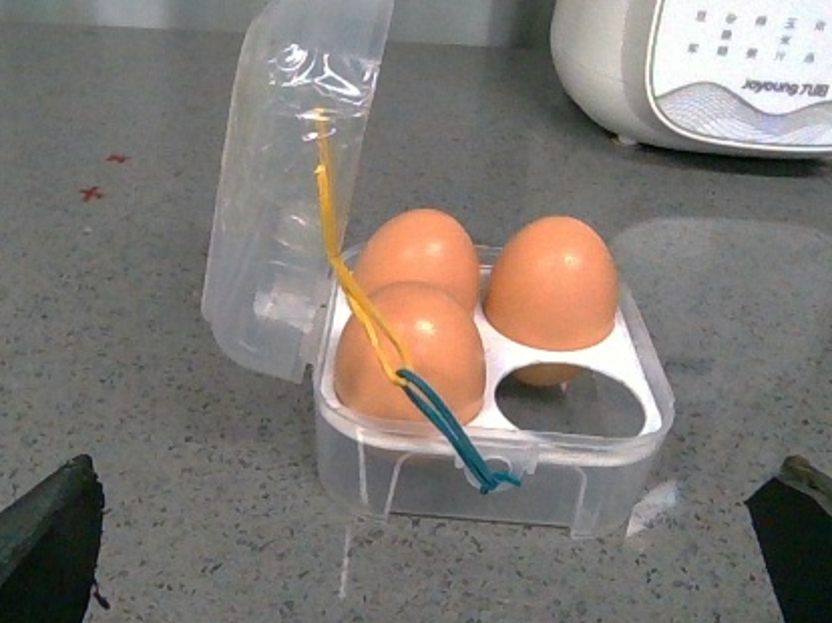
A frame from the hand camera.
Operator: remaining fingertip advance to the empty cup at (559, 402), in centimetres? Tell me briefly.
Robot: Roughly 13.7 cm.
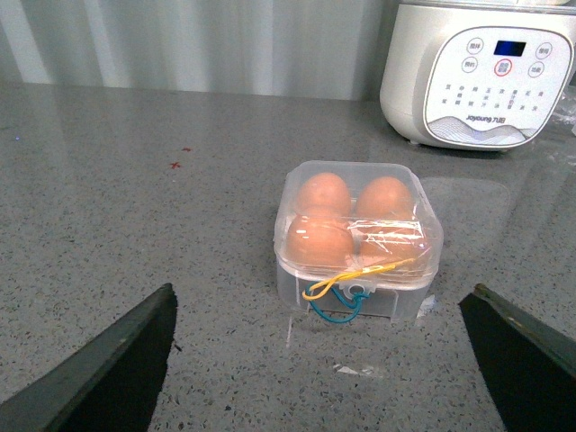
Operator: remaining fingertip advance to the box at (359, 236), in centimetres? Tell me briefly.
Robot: Roughly 9.8 cm.
